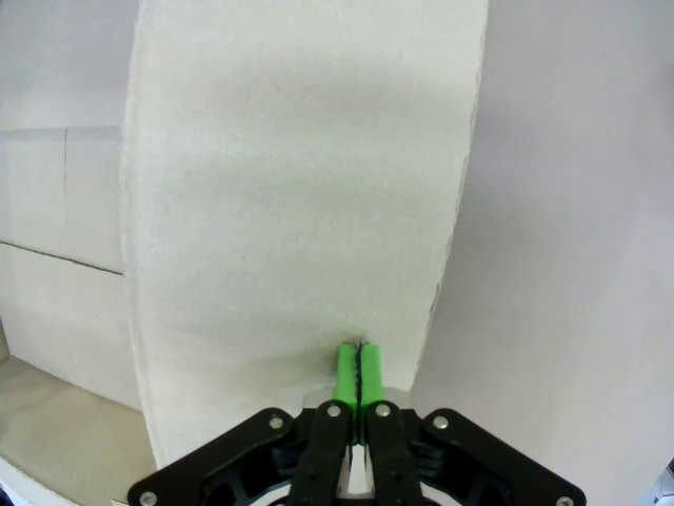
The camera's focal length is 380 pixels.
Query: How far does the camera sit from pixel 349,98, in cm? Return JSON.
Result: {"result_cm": 10.4}
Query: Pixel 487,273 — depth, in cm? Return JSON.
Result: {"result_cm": 20.7}
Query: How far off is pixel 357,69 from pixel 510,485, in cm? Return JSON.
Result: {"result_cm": 11.8}
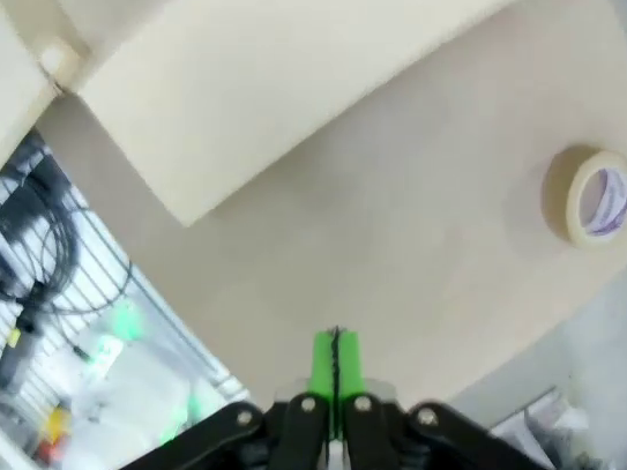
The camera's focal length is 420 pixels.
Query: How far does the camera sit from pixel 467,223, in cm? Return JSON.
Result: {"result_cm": 39.5}
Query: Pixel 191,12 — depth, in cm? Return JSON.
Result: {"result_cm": 23.3}
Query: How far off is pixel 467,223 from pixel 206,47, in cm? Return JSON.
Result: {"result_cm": 29.2}
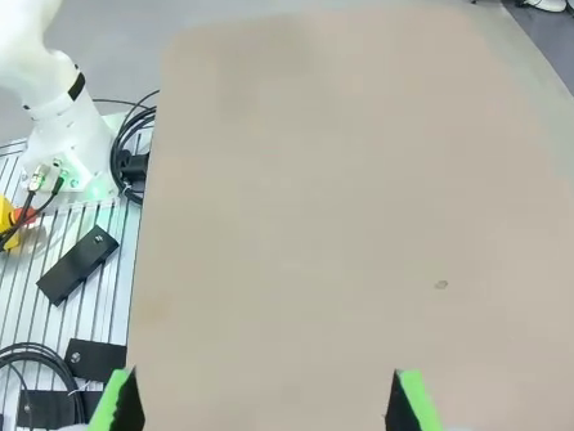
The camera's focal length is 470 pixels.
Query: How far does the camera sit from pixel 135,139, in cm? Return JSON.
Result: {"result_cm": 86.1}
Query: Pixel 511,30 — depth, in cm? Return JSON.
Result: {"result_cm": 229.2}
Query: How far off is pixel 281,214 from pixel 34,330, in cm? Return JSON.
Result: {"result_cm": 45.0}
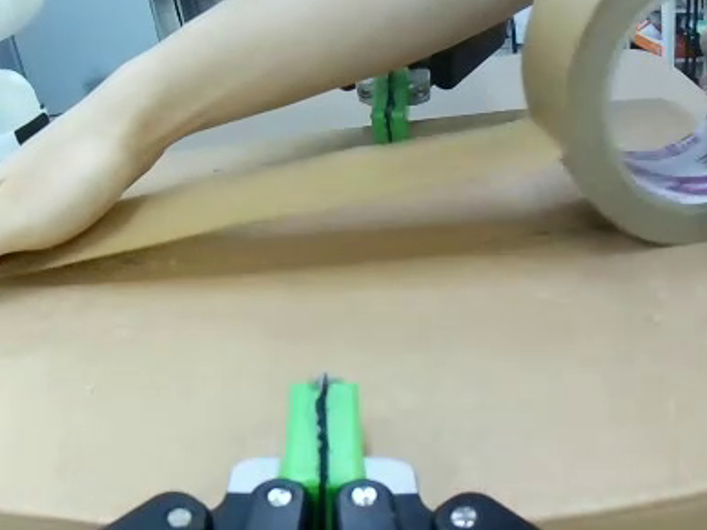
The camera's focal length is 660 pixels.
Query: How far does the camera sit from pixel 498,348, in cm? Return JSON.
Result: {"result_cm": 19.2}
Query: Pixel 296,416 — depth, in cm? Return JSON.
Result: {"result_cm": 14.1}
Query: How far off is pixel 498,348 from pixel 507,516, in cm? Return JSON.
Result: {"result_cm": 9.6}
